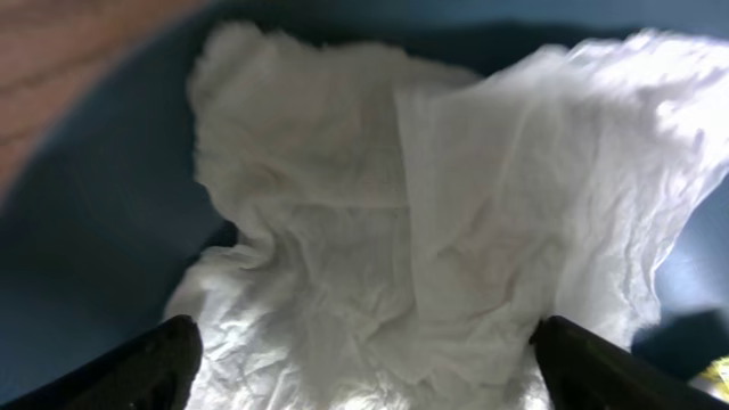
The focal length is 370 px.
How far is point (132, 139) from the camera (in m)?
0.111
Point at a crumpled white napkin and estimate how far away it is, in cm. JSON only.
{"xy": [432, 205], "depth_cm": 9.8}
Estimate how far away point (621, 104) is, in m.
0.091
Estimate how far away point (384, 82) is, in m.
0.099
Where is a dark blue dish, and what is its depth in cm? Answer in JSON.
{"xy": [80, 239], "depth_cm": 11.9}
